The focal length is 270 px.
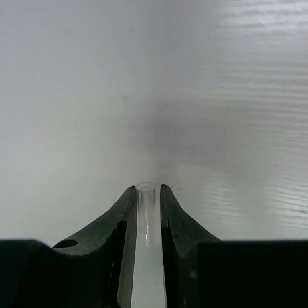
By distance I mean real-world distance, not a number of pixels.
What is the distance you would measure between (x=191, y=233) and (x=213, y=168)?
3.94 inches

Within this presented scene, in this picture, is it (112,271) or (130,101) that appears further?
(130,101)

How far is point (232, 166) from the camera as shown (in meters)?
0.17

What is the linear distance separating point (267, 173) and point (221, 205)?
0.04m

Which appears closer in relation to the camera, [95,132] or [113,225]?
[113,225]

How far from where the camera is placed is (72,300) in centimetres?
4.8

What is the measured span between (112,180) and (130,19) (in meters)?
0.11

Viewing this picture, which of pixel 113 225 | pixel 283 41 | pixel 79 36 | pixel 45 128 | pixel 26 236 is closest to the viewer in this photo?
pixel 113 225

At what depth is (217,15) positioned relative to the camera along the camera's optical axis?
149 millimetres

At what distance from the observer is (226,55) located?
15.4 cm

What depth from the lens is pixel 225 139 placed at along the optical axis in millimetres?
169

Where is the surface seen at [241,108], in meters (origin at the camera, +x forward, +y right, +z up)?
(0.160, 0.054, 0.028)

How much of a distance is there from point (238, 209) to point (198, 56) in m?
0.10

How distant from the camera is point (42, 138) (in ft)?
0.68

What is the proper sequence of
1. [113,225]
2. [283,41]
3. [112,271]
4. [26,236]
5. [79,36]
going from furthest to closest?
1. [26,236]
2. [79,36]
3. [283,41]
4. [113,225]
5. [112,271]

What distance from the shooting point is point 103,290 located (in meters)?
0.06

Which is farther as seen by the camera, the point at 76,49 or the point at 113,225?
the point at 76,49

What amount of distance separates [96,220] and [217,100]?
4.19 inches

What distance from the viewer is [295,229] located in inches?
6.82

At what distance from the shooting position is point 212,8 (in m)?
0.15

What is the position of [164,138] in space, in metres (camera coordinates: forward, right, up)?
(0.180, 0.007, 0.010)

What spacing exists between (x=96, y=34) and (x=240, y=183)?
135 millimetres

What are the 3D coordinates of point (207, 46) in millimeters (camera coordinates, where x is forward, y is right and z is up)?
(156, 31, 63)
